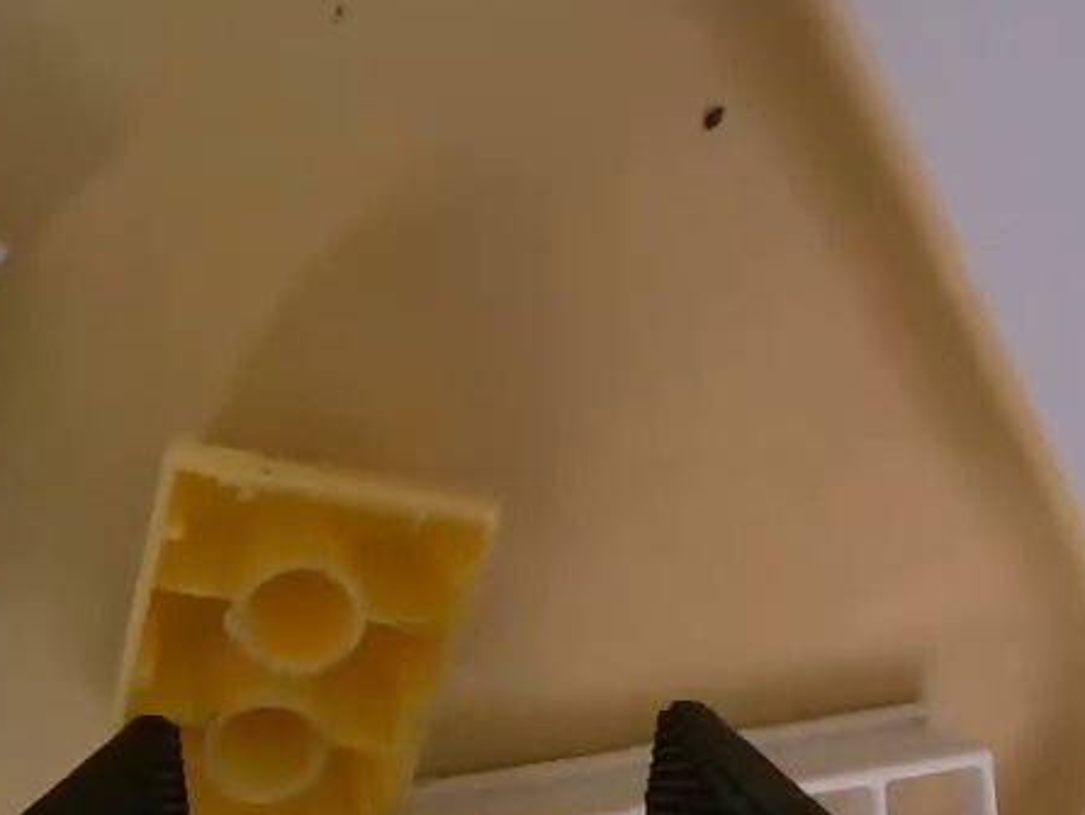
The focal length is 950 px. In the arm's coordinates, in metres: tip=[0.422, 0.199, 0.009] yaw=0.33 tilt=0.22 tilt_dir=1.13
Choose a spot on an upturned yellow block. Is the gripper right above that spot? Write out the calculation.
Upturned yellow block: pixel (317, 692)
Going straight down, the gripper lands at: (415, 735)
Offset right in the picture ~ -0.010 m
Offset up in the picture ~ 0.005 m
Picture right, in the arm's axes = (cos(yaw), sin(yaw)) = (cos(0.33), sin(0.33)) = (0.946, 0.324)
Picture up, in the arm's axes = (-sin(yaw), cos(yaw)) = (-0.324, 0.946)
Move = offset right * picture right + offset up * picture up = -0.010 * (0.946, 0.324) + 0.005 * (-0.324, 0.946) = (-0.011, 0.001) m
Goal = tip + move = (0.422, 0.199) + (-0.011, 0.001) = (0.411, 0.200) m
Length of the move = sqrt((-0.011)**2 + 0.001**2) = 0.011 m
Lined up (within 0.02 m)? 0.011 < 0.02, so yes
